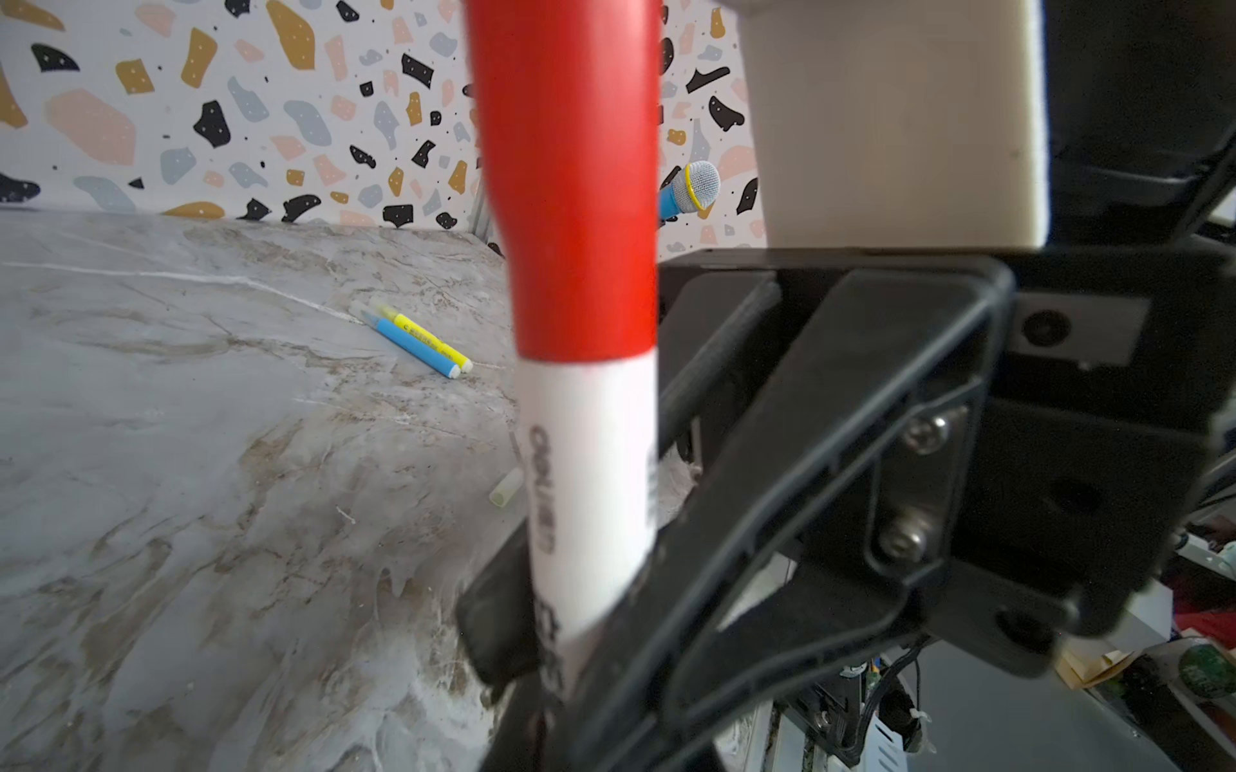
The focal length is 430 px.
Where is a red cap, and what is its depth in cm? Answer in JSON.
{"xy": [564, 57], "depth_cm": 3.5}
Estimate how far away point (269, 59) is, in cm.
47.7
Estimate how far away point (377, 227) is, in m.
0.650
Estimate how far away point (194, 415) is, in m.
0.304
